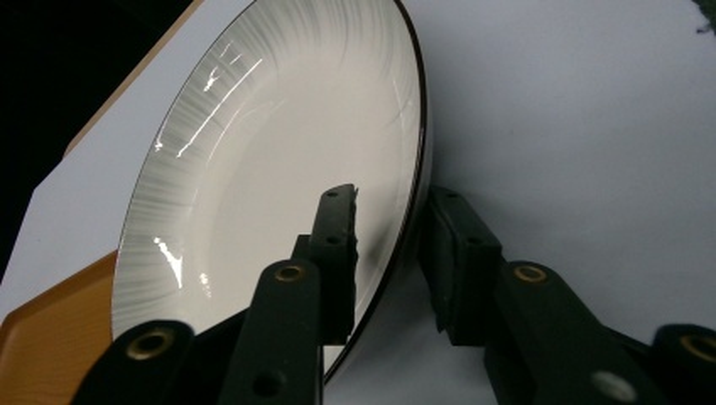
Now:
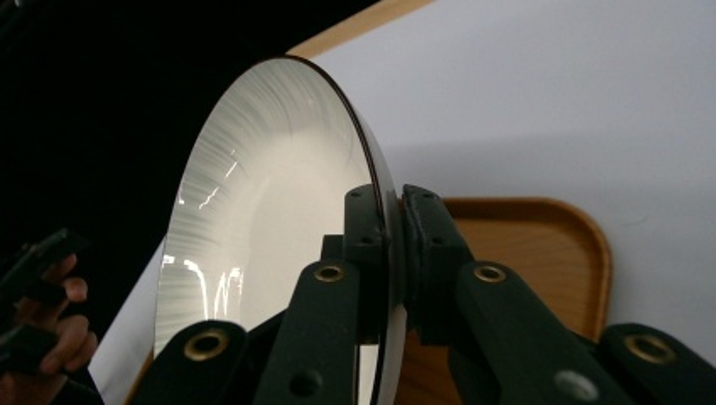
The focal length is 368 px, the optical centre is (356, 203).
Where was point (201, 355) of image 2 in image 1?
on the gripper
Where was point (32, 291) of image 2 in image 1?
out of view
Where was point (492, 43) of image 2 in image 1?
[156, 111]
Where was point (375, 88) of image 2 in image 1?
[101, 169]
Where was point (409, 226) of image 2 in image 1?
on the gripper
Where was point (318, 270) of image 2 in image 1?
on the gripper
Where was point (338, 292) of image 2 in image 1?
on the gripper
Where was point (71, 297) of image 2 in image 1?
out of view
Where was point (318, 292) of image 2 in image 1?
on the gripper
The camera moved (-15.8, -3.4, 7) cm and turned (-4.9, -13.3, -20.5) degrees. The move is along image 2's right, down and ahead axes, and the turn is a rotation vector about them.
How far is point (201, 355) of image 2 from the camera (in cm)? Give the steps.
In image 1: it moves with the camera, so can't triangulate
Depth by eye: about 5.4 cm
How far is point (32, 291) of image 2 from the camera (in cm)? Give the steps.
In image 1: out of view, so can't triangulate
Depth by eye: about 31.0 cm
